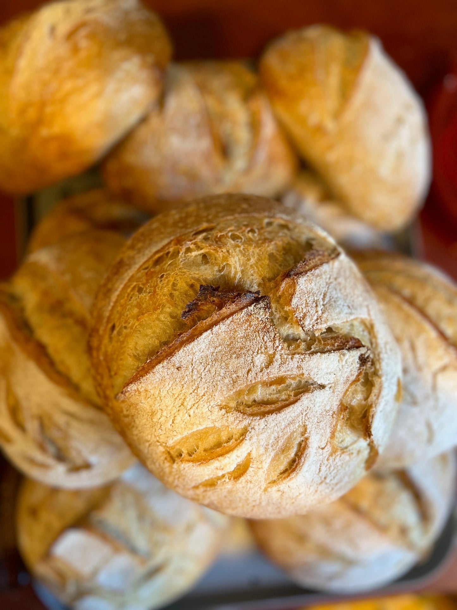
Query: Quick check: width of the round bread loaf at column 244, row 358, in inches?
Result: 8.7 inches
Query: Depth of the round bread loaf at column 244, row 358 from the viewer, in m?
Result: 0.453 meters
